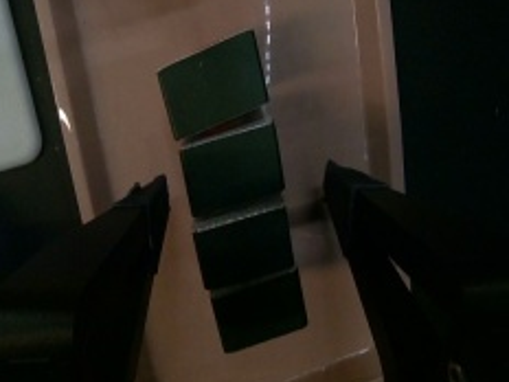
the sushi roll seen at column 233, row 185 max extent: 0.04 m
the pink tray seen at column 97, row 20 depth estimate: 0.16 m
